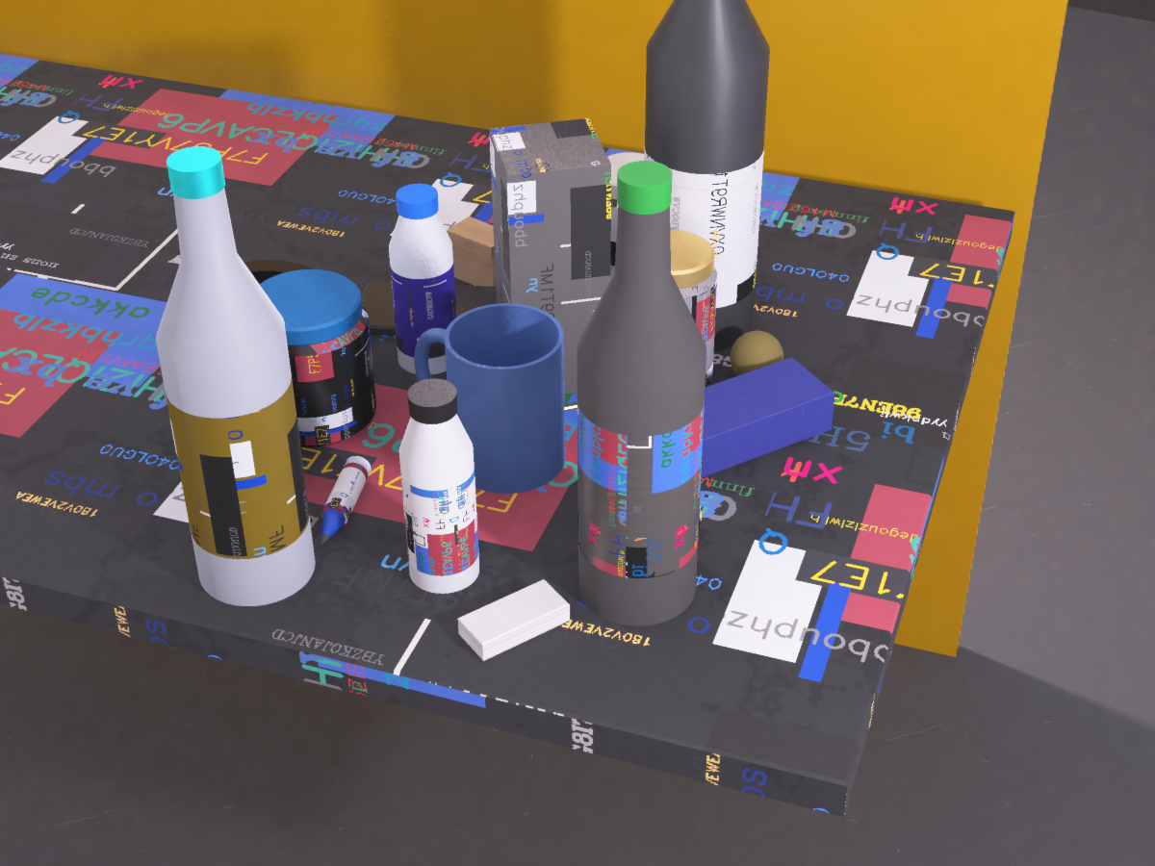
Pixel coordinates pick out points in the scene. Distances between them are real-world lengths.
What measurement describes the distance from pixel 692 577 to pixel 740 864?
27.01 inches

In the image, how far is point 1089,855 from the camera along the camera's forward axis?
170.8 centimetres

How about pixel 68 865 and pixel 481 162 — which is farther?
pixel 68 865

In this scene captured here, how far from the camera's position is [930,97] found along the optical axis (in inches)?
61.51

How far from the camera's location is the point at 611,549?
1.070 metres

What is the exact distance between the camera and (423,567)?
3.670ft

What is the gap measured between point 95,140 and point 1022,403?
1.264 meters

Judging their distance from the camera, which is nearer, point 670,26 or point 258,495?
point 258,495

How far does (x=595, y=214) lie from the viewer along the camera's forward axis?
1.217 metres

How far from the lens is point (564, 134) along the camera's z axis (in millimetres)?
1231

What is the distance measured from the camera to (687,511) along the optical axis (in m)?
1.063

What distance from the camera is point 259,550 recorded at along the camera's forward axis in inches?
43.06

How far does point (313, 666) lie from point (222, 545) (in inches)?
3.73

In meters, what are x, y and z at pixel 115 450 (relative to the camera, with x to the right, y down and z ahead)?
(-0.332, 0.013, 1.253)

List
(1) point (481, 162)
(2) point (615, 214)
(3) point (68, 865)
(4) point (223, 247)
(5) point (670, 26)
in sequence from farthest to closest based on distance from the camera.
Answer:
(3) point (68, 865)
(1) point (481, 162)
(2) point (615, 214)
(5) point (670, 26)
(4) point (223, 247)

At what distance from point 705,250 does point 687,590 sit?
27.2 centimetres

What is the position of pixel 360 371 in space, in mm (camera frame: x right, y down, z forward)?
(-154, -43, 1235)
